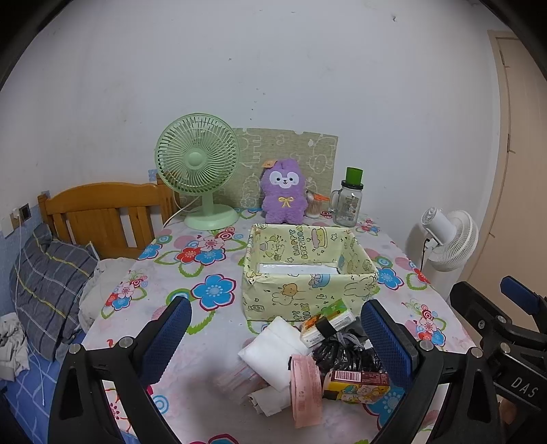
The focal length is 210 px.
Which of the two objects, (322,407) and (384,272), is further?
(384,272)

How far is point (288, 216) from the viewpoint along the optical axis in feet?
2.046

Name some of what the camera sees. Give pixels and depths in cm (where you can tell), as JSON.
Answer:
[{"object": "green desk fan", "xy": [198, 174], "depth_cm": 46.8}, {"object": "black crumpled bag", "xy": [345, 355], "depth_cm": 22.8}, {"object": "purple plush", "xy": [283, 196], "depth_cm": 61.5}, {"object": "wooden headboard", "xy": [103, 212], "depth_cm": 66.9}, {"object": "white soft pack", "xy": [274, 352], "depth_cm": 22.3}, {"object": "yellow cartoon-print box", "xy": [308, 273]}]

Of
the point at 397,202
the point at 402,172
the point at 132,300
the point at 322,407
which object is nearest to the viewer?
the point at 322,407

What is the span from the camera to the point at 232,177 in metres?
0.701

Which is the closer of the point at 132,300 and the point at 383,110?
the point at 132,300

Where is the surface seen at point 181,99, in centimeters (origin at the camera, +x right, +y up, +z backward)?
(-32.0, 47.3, -54.5)

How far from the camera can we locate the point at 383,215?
801 millimetres

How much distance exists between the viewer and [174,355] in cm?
23.9

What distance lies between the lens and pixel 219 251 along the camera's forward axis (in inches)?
19.14

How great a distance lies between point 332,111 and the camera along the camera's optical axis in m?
0.604

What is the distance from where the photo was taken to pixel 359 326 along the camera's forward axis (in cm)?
24.7

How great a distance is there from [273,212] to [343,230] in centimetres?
26.4

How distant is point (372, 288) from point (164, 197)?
692mm

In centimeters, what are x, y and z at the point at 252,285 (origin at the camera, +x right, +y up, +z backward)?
(-3.0, -5.9, -26.3)

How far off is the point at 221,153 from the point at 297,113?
0.328 metres

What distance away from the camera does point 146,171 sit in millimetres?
650

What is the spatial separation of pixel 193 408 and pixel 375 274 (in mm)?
303
